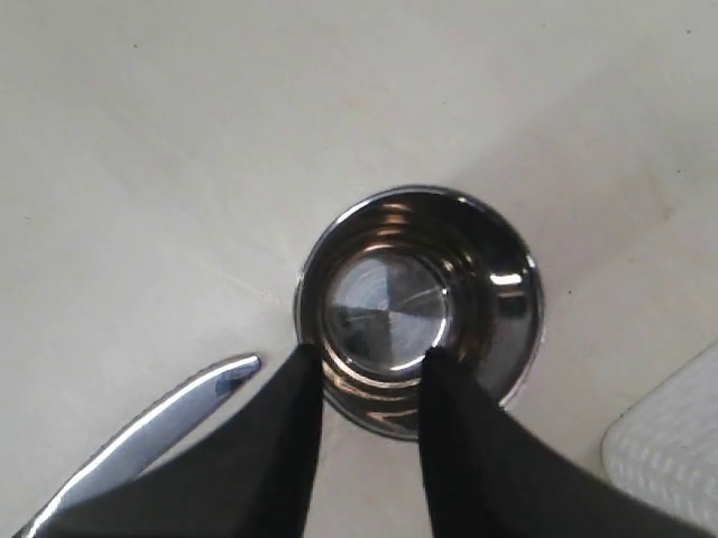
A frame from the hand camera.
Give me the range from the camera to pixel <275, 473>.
68 mm
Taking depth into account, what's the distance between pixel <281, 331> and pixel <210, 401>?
38 mm
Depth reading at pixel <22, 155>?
219 mm
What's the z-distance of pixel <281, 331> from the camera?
220 mm
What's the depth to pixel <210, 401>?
216 mm
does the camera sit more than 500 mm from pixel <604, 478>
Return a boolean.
false
